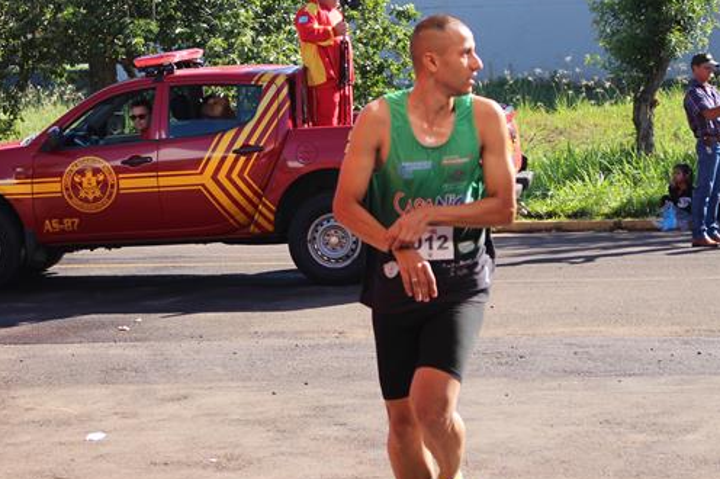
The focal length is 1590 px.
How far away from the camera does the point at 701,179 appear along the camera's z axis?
15.7m

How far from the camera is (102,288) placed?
1430cm

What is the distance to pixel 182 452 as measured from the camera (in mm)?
7624

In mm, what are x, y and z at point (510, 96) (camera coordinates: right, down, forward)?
(3171, -3024, 33869)

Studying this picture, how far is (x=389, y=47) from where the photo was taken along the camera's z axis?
23.6 metres

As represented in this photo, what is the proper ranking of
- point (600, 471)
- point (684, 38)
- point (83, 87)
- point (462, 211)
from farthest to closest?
1. point (83, 87)
2. point (684, 38)
3. point (600, 471)
4. point (462, 211)

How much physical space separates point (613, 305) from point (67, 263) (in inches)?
255

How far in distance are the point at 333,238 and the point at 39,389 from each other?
4.46 metres

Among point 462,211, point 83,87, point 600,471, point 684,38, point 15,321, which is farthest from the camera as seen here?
point 83,87

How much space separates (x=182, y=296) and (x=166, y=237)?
58 cm

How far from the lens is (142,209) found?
13.6 metres

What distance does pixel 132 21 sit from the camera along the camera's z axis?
2195cm

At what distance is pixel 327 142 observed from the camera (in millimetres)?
13417

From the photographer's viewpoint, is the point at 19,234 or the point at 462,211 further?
the point at 19,234

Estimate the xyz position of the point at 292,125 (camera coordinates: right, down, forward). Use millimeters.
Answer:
(-580, -979, 13666)

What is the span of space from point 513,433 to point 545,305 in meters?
4.54

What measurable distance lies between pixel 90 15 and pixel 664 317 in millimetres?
12768

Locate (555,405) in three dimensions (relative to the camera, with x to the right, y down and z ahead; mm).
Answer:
(1032, 880, 8500)

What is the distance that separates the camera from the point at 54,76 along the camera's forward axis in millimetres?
23224

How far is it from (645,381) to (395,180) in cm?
419

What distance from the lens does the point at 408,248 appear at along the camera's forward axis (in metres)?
5.17

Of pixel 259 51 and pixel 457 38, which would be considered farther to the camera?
pixel 259 51
